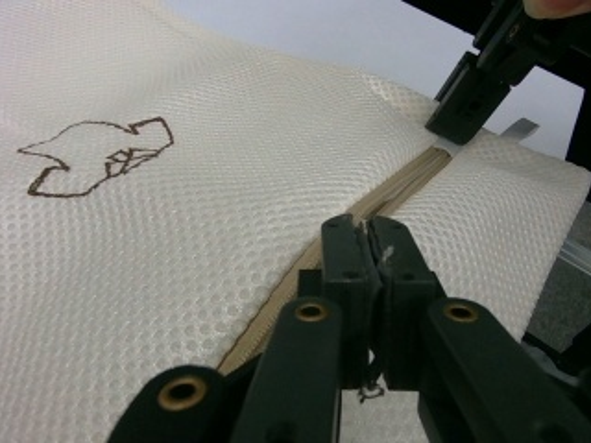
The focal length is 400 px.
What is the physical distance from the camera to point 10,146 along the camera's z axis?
23.6cm

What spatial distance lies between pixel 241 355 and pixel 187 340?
0.02 metres

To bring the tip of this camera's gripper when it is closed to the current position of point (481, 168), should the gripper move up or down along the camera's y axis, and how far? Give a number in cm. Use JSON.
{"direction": "up", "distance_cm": 3.5}

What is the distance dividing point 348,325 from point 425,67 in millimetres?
339

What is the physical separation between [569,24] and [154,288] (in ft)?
0.72

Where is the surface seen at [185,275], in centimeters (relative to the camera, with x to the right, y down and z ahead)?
(-4.4, 2.2, 16.7)

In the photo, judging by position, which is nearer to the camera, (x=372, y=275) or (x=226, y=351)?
(x=372, y=275)

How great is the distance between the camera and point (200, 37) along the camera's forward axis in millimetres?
318

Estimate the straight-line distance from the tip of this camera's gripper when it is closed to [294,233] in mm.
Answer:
58

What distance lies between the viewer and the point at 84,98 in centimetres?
26.5

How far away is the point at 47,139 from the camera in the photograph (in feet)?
0.79

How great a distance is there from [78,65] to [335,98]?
0.18m

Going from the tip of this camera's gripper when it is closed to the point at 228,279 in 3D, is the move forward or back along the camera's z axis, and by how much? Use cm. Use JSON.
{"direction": "forward", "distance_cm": 4.4}

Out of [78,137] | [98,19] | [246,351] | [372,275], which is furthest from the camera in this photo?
[98,19]

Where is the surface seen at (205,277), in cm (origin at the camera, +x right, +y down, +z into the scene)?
(-3.5, 2.2, 16.3)

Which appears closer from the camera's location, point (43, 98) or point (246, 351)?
point (246, 351)

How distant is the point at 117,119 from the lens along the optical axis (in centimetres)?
25.3

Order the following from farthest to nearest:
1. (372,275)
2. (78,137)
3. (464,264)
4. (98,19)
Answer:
1. (98,19)
2. (78,137)
3. (464,264)
4. (372,275)

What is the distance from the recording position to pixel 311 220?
0.17 meters

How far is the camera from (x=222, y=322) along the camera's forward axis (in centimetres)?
13.8

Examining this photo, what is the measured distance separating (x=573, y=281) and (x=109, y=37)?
120.3cm

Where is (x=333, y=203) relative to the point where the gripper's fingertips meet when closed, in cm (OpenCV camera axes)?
(-0.2, -1.5, 6.5)

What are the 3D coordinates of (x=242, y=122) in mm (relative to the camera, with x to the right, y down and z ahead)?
(-32, -61, 250)

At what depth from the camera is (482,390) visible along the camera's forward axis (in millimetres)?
51

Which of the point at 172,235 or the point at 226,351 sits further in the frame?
the point at 172,235

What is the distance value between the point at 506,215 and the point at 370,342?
0.422 ft

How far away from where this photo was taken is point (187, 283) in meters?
0.16
